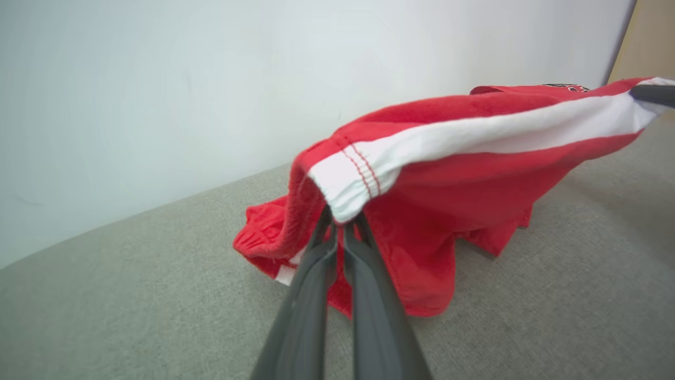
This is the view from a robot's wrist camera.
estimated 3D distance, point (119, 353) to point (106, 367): 10 millimetres
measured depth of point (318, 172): 84 millimetres
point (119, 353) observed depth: 166 millimetres
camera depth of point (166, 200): 477 millimetres
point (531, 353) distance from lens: 146 millimetres
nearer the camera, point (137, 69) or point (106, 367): Point (106, 367)
